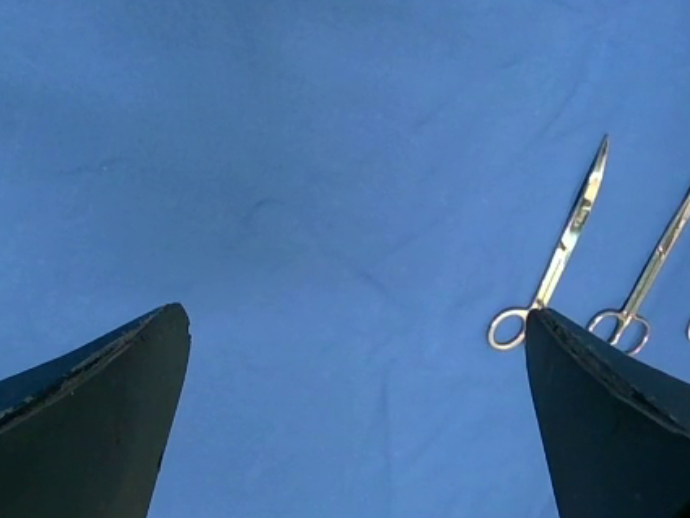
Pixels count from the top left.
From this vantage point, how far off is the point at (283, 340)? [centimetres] about 32.5 cm
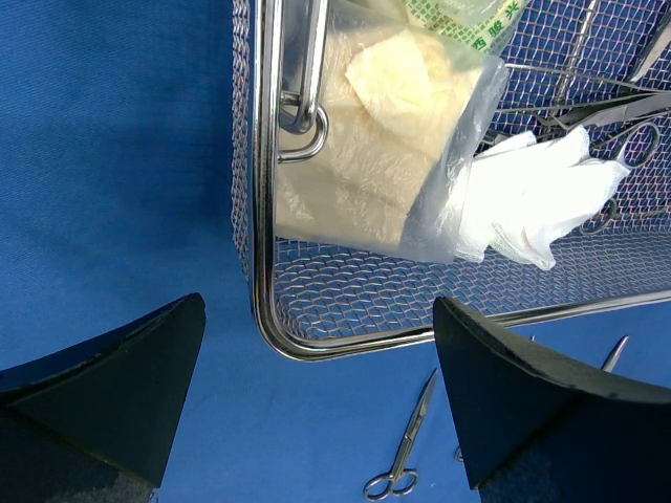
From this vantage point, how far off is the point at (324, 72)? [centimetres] about 13.6 cm
